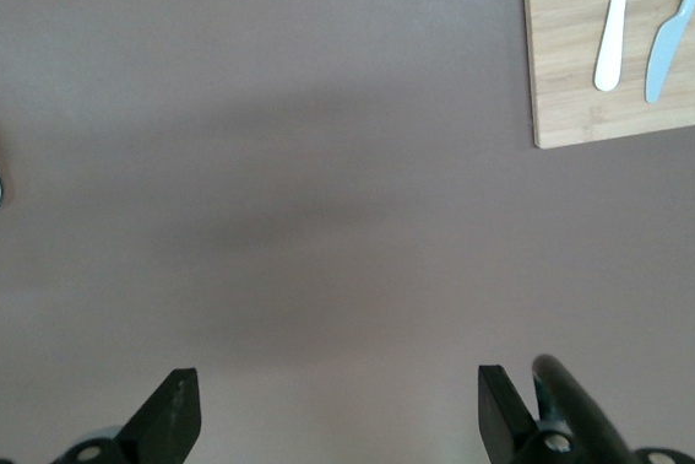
### Is the wooden cutting board at (642, 27) beyond where the jaws end up after a 21 inches advance along their pointing direction?
a) Yes
b) No
b

### which way to nudge the arm for the wooden cutting board at (642, 27), left or right
a) right
b) left
a

### in gripper frame, up/down to the wooden cutting board at (642, 27)?
a) 7 inches down
b) 7 inches up
b

